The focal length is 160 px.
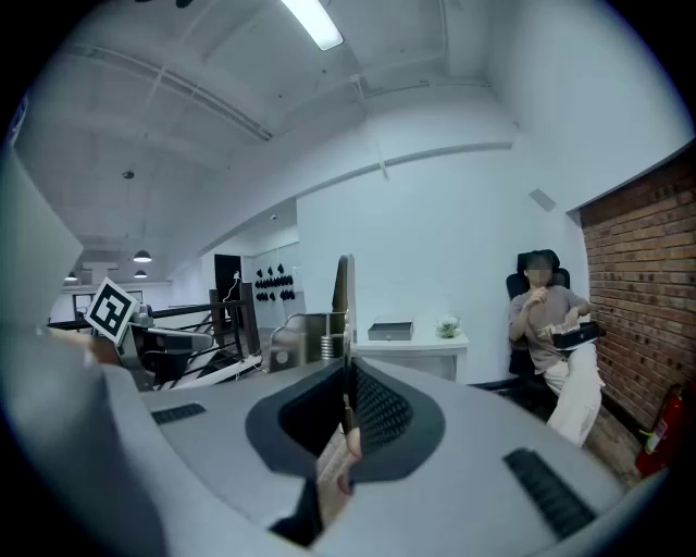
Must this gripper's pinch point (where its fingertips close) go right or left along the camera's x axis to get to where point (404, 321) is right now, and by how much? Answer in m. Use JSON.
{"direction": "right", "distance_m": 0.330}

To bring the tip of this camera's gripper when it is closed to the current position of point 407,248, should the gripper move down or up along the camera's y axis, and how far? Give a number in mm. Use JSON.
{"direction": "up", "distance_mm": 309}

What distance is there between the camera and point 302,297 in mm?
4347

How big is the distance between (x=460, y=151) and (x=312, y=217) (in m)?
1.60

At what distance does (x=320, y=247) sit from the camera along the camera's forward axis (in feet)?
5.49

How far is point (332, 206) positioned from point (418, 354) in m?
1.51

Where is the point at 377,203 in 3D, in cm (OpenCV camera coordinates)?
(24.8, -68.8, 142.1)

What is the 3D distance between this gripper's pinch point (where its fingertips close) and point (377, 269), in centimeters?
136.0

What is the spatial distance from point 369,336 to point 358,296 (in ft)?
2.06

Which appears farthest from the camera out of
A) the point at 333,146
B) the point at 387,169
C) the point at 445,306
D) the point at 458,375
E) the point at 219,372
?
the point at 219,372

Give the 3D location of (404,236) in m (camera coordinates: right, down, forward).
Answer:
(0.452, -0.360, 1.340)

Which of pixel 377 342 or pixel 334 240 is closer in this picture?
pixel 377 342

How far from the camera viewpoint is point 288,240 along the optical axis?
14.010ft

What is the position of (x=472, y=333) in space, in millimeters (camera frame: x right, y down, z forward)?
(995, 446, 1131)

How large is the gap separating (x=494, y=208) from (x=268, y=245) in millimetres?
5138

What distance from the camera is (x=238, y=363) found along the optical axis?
200.4cm

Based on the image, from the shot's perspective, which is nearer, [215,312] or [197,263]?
[215,312]

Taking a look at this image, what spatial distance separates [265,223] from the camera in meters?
4.15

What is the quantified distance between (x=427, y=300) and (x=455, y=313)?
0.818 feet

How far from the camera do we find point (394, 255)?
137.8 centimetres

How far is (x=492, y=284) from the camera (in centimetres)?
106.9

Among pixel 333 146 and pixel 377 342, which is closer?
pixel 377 342

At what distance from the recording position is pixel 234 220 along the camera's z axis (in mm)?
2294

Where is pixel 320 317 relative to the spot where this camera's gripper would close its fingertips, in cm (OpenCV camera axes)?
(-1.5, -2.6, 0.7)

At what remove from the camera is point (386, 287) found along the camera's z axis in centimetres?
141.1

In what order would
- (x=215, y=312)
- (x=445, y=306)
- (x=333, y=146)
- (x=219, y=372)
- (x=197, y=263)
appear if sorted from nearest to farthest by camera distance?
(x=445, y=306) → (x=333, y=146) → (x=219, y=372) → (x=215, y=312) → (x=197, y=263)

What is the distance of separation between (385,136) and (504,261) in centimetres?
157.4
